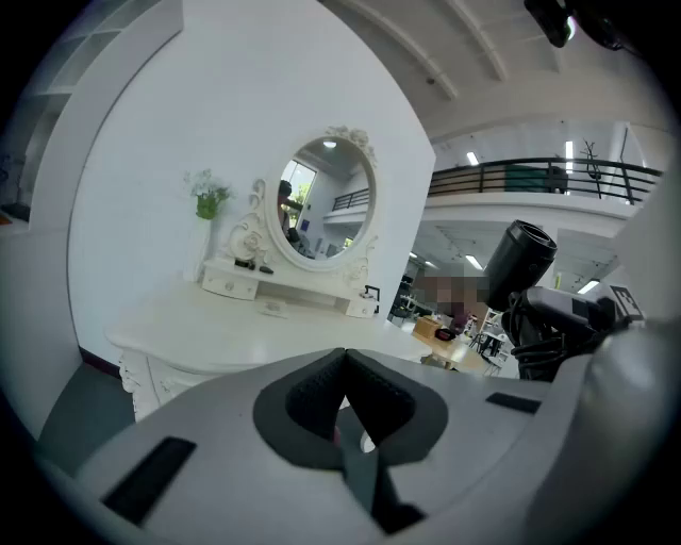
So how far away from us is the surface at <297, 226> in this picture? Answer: 26.2 inches
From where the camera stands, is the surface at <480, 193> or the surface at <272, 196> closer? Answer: The surface at <272, 196>
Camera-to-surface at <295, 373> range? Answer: 2.9 inches
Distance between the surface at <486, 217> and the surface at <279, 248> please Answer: 127.6 inches
